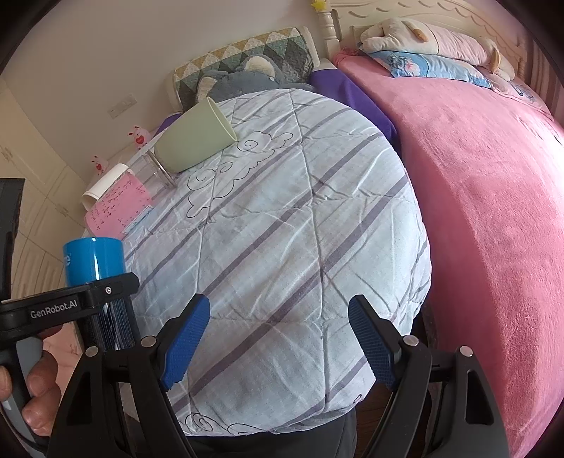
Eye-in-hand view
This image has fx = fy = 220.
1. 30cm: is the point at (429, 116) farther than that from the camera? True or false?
True
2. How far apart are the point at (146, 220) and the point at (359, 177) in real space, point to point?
26.3cm
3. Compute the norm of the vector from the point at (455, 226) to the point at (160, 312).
48.6cm
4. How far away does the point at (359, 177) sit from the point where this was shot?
18.7cm
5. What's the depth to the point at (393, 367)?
6.1cm
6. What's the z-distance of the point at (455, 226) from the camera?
31.8cm
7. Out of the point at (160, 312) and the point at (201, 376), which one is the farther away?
The point at (160, 312)
